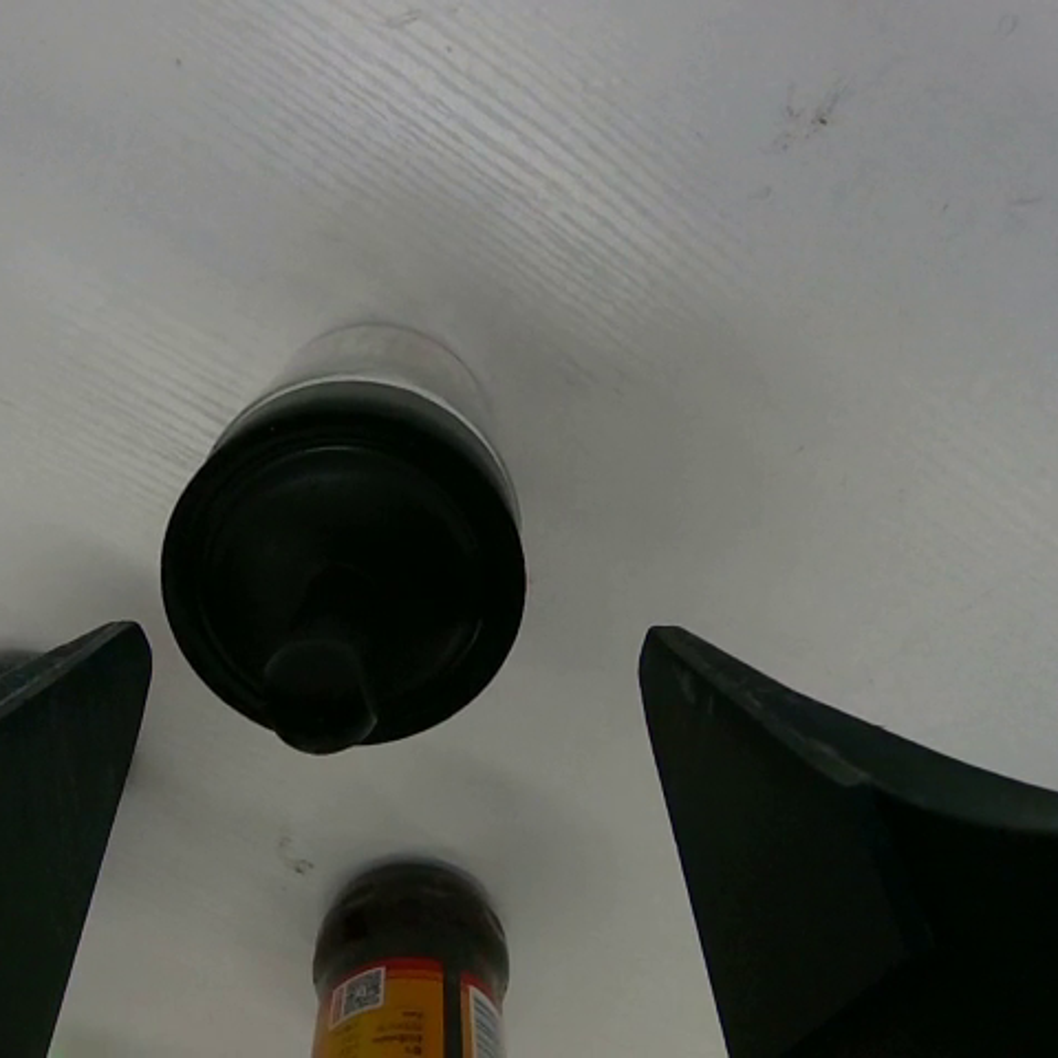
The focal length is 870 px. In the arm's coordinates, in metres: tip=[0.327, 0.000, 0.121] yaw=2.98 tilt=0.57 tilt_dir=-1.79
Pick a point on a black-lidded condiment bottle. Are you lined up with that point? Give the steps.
Black-lidded condiment bottle: at (344, 563)
Where the gripper would land: (393, 641)
Error right in the image: about -0.008 m
Error up in the image: about 0.017 m
Image right, in the arm's axes = (cos(yaw), sin(yaw)) = (cos(2.98), sin(2.98)) = (-0.987, 0.161)
Image up, in the arm's axes = (-sin(yaw), cos(yaw)) = (-0.161, -0.987)
Move = error right * image right + error up * image up = -0.008 * (-0.987, 0.161) + 0.017 * (-0.161, -0.987) = (0.005, -0.018) m
Target = tip + move = (0.327, 0.000) + (0.005, -0.018) = (0.332, -0.018) m
Distance to move = sqrt(0.005^2 + (-0.018)^2) = 0.019 m
Lined up (within 0.02 m)? 0.019 < 0.02, so yes
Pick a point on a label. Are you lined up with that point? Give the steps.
Label: at (408, 970)
Where the gripper would land: (393, 641)
Error right in the image: about 0.003 m
Error up in the image: about -0.136 m
Image right, in the arm's axes = (cos(yaw), sin(yaw)) = (cos(2.98), sin(2.98)) = (-0.987, 0.161)
Image up, in the arm's axes = (-sin(yaw), cos(yaw)) = (-0.161, -0.987)
Move = error right * image right + error up * image up = 0.003 * (-0.987, 0.161) + (-0.136) * (-0.161, -0.987) = (0.019, 0.135) m
Target = tip + move = (0.327, 0.000) + (0.019, 0.135) = (0.346, 0.135) m
Distance to move = sqrt(0.019^2 + 0.135^2) = 0.136 m
Lined up (within 0.02 m)? 0.136 >= 0.02, so no
